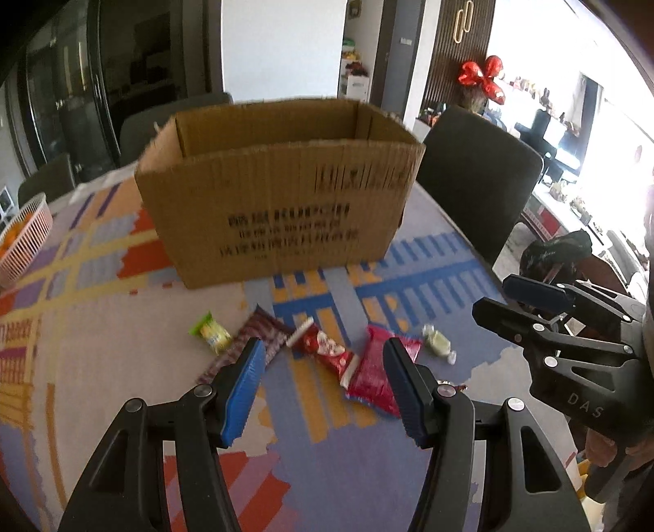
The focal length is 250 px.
Please tell me the depth of the point at 515,388 as seen from the camera.
I'd say 199 mm.
At what distance from the camera does the point at 227,100 appear?
Looks like 532 mm.
Is the point at 386,82 or the point at 204,214 the nearer one?
That would be the point at 204,214.
